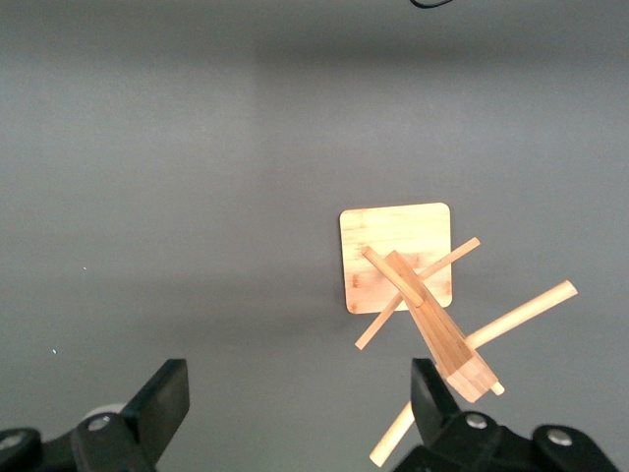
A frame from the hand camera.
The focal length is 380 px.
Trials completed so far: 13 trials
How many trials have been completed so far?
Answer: Thus far, 13 trials have been completed.
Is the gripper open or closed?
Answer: Open
For this image, determine the depth of the point at column 116, row 144. Measure in centimetres. Reply in plain English.
Answer: The depth of the point at column 116, row 144 is 56.7 cm.
Could you estimate how far the point at column 231, row 221 is from the camera in centimetres? Reply in plain English.
Answer: From the lens, the point at column 231, row 221 is about 58.2 cm away.
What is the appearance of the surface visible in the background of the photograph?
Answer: A plain, smooth grey surface
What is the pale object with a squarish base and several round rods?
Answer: It appears to be a wooden rack or stand with pegs.
